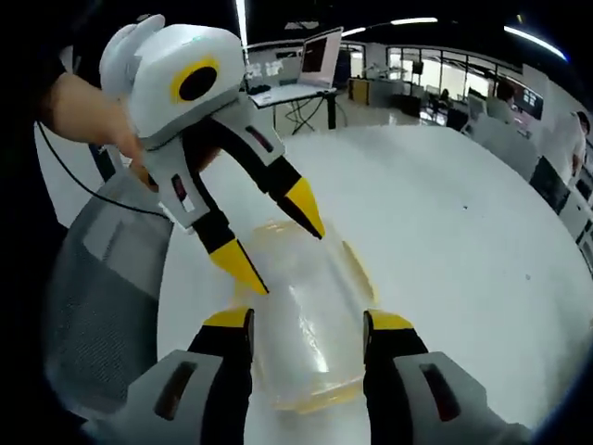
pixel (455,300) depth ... 0.19m
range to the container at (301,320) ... 0.21m
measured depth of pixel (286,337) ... 0.19m
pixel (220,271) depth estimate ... 0.26m
